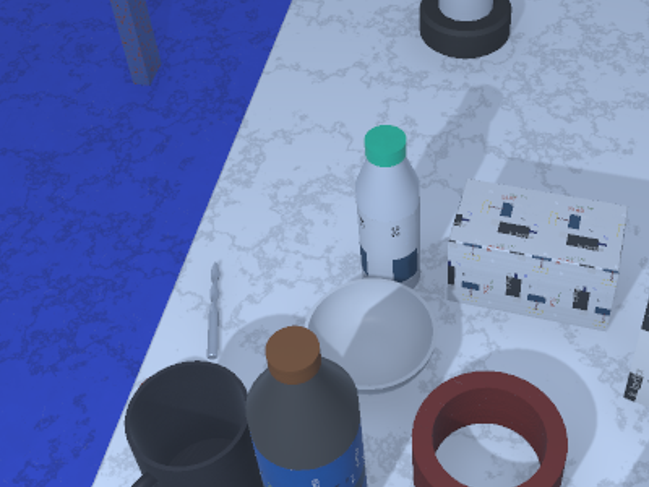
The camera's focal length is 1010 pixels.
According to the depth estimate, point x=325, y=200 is 88.4 cm from the camera.
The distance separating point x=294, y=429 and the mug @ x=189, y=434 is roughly 17.0 cm.
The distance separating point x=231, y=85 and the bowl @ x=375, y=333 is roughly 141.8 cm.
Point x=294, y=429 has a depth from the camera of 57.8 cm.
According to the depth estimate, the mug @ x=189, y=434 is 72.7 cm from the camera.
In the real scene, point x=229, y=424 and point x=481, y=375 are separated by 17.8 cm, point to point.
